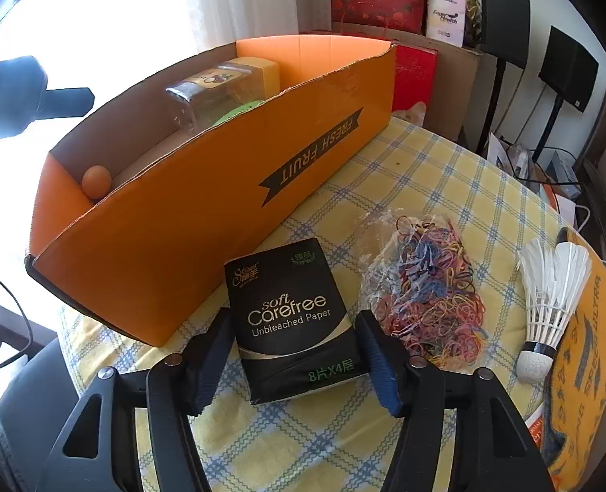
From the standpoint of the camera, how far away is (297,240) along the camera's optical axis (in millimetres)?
158

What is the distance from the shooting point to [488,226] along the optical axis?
6.16 inches

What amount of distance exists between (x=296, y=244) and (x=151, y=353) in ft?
0.358

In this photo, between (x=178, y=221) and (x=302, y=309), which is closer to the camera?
(x=178, y=221)

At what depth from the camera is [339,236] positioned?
0.158m

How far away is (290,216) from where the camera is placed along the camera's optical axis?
16.8 centimetres

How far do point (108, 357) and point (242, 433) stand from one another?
0.336ft

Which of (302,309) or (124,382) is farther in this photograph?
(302,309)

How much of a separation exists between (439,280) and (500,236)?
9.4 centimetres

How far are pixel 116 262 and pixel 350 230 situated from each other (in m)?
0.134

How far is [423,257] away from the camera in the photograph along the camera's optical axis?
0.415 feet

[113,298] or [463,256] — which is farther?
[463,256]

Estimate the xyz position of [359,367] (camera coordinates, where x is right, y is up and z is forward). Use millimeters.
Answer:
(23, -50, 90)

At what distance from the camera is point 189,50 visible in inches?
10.23

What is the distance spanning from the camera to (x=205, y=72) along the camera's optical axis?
22.9 cm

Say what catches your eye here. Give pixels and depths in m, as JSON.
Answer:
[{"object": "checked desk", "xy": [301, 455], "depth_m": 0.086}, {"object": "orange fruit box", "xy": [205, 224], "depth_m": 0.095}]

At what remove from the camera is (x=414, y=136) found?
0.736 ft

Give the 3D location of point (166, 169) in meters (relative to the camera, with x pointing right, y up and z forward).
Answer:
(-0.041, 0.023, 0.064)
